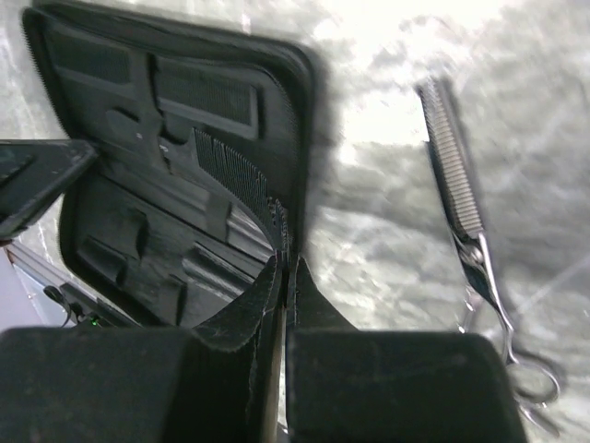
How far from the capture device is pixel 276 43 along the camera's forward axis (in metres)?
0.159

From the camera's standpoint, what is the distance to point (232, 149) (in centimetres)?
19.2

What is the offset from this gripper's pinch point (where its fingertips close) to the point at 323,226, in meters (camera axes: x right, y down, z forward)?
(0.016, -0.015, 0.042)

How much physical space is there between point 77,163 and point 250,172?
0.147m

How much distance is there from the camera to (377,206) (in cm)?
16.8

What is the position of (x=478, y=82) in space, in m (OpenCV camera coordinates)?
(0.061, -0.047, 0.124)

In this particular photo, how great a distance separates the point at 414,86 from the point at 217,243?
0.151 m

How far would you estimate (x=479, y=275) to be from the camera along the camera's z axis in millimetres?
153

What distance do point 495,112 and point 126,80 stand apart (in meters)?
0.198

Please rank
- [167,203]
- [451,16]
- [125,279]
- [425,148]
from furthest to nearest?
[125,279]
[167,203]
[425,148]
[451,16]

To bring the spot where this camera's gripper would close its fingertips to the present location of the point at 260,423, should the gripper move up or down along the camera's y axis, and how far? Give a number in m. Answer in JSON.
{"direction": "down", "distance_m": 0.021}

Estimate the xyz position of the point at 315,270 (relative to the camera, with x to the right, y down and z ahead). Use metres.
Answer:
(0.008, 0.029, 0.209)

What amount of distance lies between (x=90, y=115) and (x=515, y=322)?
0.939 feet

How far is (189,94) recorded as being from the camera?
191 mm

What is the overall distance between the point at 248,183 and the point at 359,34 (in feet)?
0.300

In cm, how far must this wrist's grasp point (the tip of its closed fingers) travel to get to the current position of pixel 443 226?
6.8

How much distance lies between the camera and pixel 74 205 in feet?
0.954

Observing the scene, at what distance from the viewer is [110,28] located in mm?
205

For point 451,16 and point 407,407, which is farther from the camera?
point 451,16

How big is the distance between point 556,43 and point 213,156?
0.519 ft

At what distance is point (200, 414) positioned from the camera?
0.129 feet

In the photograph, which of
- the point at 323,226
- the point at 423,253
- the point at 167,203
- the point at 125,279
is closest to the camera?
the point at 423,253

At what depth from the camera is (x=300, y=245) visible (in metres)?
0.202

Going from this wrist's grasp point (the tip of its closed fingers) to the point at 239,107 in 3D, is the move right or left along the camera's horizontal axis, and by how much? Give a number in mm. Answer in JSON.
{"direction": "left", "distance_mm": 25}

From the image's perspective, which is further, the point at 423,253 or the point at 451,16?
the point at 423,253

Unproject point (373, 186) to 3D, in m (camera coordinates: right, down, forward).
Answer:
(0.033, -0.015, 0.165)

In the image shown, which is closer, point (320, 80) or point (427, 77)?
point (427, 77)
